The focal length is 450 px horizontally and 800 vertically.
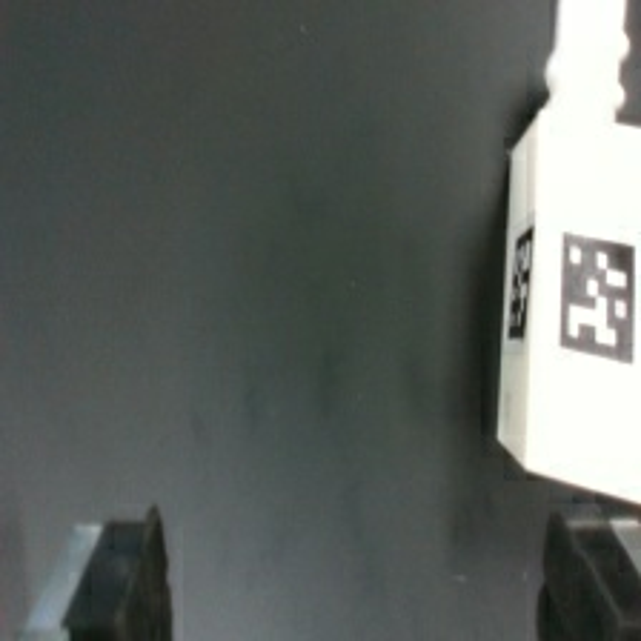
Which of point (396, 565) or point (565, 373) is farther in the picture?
point (396, 565)

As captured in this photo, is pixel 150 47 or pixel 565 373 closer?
pixel 565 373

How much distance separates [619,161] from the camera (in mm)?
135

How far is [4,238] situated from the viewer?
19.4 centimetres

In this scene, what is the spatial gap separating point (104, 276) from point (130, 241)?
0.013m

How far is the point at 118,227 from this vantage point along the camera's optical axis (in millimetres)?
189

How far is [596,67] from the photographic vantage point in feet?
0.519

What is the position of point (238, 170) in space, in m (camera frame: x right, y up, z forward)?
(-0.036, 0.034, 0.187)

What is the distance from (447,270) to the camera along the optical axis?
0.558 ft

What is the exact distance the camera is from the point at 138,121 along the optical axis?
196mm

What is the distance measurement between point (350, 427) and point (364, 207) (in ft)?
0.162

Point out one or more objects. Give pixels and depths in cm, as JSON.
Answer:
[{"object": "white tagged leg", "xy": [582, 287], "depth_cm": 13.1}]

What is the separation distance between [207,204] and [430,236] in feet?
0.296

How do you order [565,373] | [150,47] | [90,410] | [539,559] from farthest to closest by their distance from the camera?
[150,47], [90,410], [539,559], [565,373]

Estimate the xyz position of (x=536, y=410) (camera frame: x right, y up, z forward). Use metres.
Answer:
(0.059, -0.015, 0.127)

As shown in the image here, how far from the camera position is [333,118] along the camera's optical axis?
0.610 feet

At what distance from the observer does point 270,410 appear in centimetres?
16.9

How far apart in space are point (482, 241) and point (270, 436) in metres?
0.089
